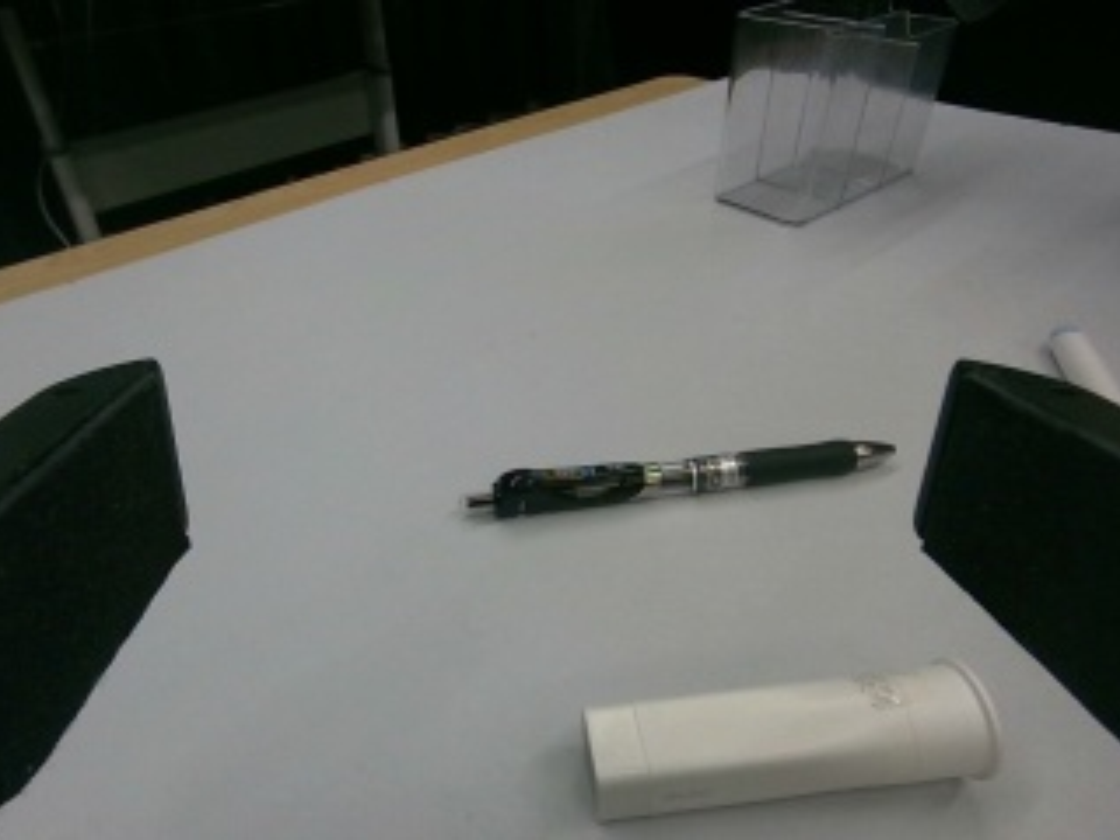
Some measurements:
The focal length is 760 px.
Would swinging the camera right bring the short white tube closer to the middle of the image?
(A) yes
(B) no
(A)
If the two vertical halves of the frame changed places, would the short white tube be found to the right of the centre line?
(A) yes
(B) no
(B)
